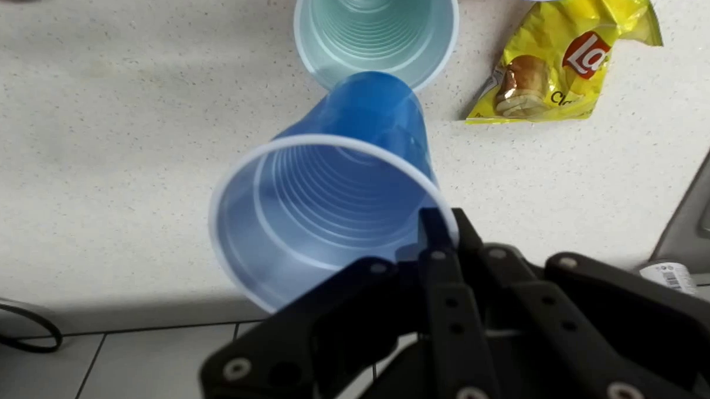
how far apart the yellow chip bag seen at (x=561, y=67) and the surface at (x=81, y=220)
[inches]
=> 20.7 inches
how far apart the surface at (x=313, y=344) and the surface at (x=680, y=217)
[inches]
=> 22.5 inches
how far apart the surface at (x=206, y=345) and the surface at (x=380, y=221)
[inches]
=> 20.7 inches
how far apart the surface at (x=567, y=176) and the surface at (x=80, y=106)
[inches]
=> 19.5 inches
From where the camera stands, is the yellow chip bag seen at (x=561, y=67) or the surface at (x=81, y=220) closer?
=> the yellow chip bag seen at (x=561, y=67)
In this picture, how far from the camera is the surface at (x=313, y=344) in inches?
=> 3.7 inches
